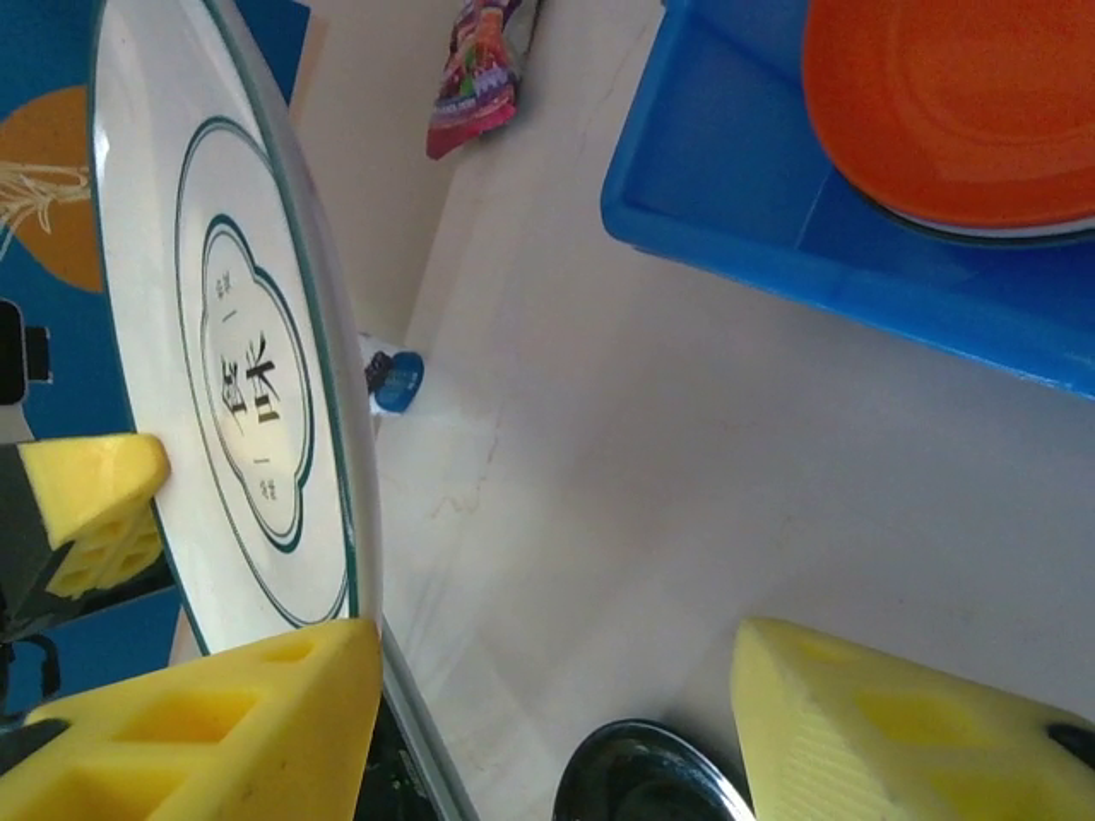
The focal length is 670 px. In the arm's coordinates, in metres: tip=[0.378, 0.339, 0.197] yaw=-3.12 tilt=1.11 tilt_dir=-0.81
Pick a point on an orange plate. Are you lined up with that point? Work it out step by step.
Orange plate: pixel (958, 103)
Where the gripper would land if it went straight down: (1038, 618)
Offset right in the image: about 0.016 m (measured parallel to the ground, though from here the point appears left of the landing spot)
Offset up in the image: about 0.148 m
Image right, in the arm's axes = (cos(yaw), sin(yaw)) = (cos(-3.12), sin(-3.12)) = (-1.000, -0.022)
Image up, in the arm's axes = (-sin(yaw), cos(yaw)) = (0.022, -1.000)
Move = offset right * image right + offset up * image up = 0.016 * (-1.000, -0.022) + 0.148 * (0.022, -1.000) = (-0.013, -0.148) m
Target = tip + move = (0.378, 0.339) + (-0.013, -0.148) = (0.365, 0.191) m
Length of the move = sqrt((-0.013)^2 + (-0.148)^2) = 0.149 m
Lined up (within 0.02 m)? 0.149 >= 0.02, so no
